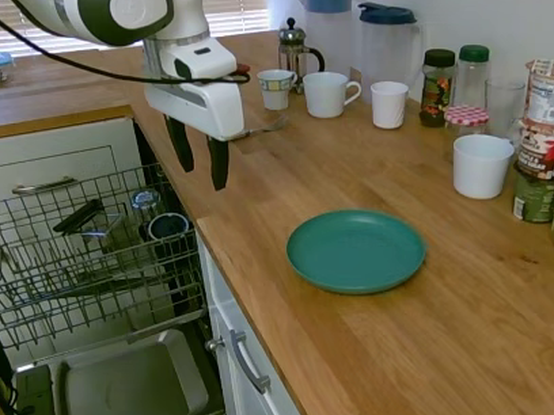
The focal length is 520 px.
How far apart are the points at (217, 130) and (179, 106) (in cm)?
9.2
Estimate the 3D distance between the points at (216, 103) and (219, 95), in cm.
1.1
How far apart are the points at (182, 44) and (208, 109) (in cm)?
8.4
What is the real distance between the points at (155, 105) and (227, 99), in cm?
17.4
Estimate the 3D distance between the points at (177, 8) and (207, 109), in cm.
12.2
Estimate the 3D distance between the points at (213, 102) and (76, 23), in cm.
16.7
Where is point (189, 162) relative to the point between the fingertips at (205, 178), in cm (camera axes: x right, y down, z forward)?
-3.0, -2.7, 1.6
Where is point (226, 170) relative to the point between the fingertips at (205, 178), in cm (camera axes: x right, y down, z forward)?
4.1, -0.8, -4.3
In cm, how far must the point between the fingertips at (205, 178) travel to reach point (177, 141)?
6.9
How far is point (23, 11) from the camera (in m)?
0.62
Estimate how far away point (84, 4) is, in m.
0.54
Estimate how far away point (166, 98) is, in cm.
74.1
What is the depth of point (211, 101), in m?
0.65
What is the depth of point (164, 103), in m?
0.75
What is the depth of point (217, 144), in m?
0.72
